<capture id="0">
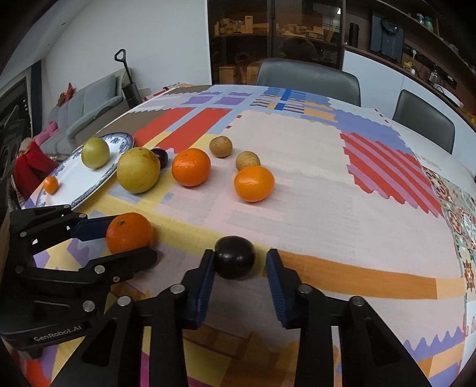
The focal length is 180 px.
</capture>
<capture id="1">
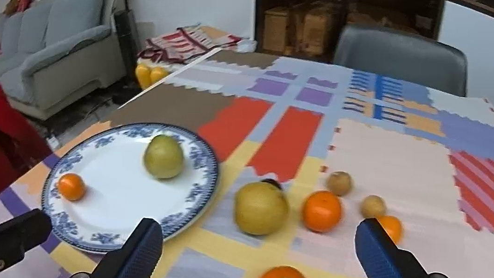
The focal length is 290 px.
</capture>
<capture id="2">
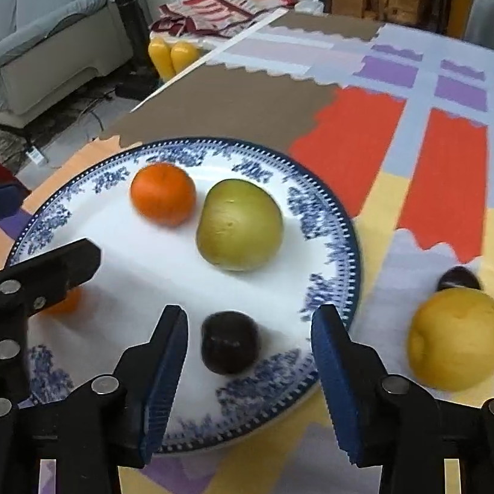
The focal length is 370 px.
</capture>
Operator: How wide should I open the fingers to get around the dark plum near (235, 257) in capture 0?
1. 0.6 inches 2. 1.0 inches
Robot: 2
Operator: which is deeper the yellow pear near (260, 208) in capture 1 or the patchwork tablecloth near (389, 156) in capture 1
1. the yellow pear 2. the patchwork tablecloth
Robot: 2
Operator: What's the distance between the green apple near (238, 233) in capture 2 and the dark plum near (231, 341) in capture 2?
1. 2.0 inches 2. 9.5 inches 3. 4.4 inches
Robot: 1
